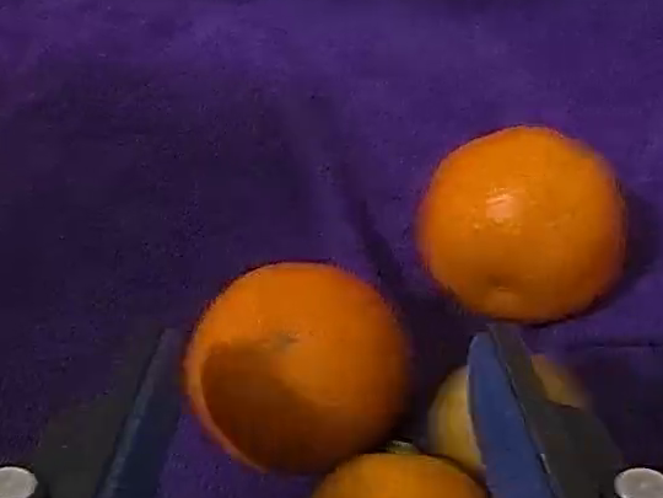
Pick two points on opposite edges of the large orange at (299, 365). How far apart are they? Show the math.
True size ≈ 4.2 cm
Edge pixels: (200, 420), (395, 313)
Size in the image = √((395 − 200)² + (420 − 313)²) = 222 px
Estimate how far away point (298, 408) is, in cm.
12.8
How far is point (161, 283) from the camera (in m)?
0.175
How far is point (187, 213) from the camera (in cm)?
18.9
